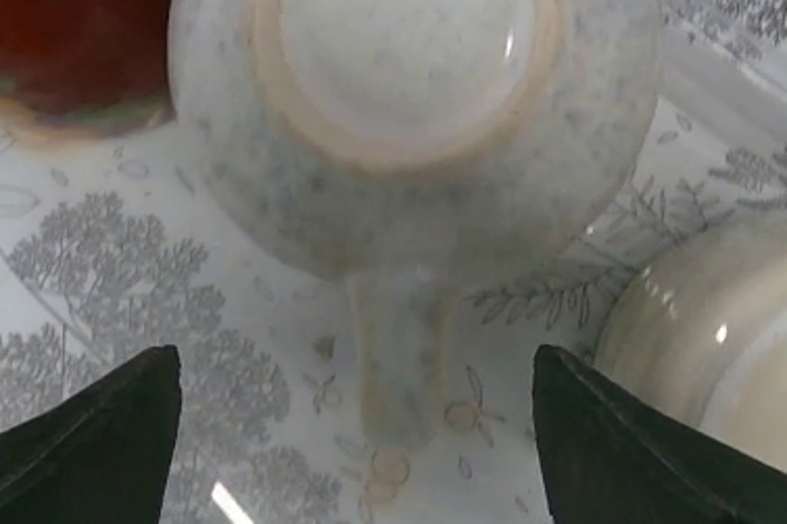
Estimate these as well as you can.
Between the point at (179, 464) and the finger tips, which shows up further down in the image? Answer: the point at (179, 464)
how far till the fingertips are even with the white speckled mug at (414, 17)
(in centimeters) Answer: around 3.2 centimeters
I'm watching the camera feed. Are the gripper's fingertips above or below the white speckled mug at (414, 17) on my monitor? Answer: below
